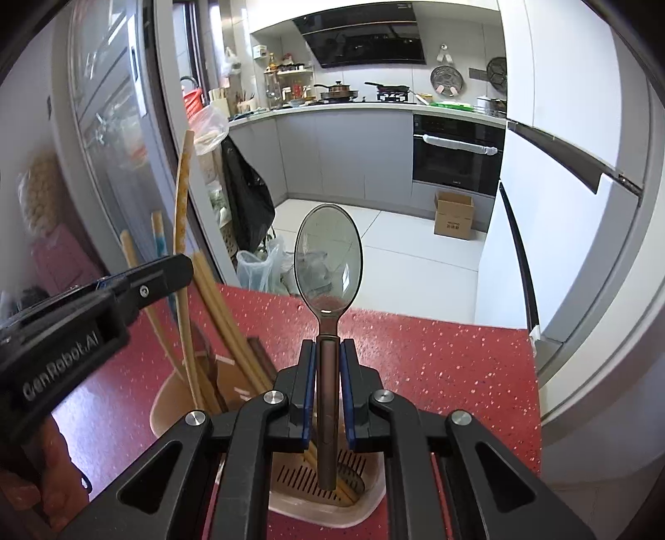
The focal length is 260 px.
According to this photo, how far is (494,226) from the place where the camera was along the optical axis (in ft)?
2.94

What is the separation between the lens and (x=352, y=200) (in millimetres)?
1837

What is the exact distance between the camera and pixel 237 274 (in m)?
0.73

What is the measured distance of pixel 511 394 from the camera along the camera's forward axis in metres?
0.23

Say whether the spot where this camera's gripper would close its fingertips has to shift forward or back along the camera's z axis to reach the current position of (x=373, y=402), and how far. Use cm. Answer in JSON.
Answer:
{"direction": "back", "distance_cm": 5.3}

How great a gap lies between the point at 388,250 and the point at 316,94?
59.86 inches

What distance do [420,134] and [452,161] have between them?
0.827 ft

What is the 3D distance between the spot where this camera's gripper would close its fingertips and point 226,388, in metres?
0.09

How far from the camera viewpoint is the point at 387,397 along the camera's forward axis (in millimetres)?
77

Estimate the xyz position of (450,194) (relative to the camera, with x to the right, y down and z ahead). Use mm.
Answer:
(786, -572, 1425)

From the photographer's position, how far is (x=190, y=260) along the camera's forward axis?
0.13m

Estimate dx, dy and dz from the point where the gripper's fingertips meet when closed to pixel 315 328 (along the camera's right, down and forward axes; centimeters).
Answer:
(-1.6, 2.5, 22.3)

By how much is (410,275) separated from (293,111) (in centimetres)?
141.6

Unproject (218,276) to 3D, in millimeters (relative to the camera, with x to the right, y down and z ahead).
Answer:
(-230, -18, 514)

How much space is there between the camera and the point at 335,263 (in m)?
0.12

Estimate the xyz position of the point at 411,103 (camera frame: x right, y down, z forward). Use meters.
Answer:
(0.552, -1.175, 1.295)

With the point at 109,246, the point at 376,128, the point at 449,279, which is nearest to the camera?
the point at 109,246

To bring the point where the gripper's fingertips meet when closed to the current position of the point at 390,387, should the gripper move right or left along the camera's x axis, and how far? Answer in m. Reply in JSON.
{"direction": "right", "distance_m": 0.072}

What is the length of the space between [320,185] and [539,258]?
1728mm

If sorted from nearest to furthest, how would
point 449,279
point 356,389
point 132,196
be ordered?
point 356,389
point 132,196
point 449,279

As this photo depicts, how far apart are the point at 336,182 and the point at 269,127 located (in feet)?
2.24

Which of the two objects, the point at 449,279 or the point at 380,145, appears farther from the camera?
the point at 380,145

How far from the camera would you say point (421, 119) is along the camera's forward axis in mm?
1231

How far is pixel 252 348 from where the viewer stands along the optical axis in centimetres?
15.0

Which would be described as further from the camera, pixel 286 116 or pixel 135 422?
pixel 286 116

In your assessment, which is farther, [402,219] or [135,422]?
[402,219]

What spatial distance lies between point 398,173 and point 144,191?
4.838 ft
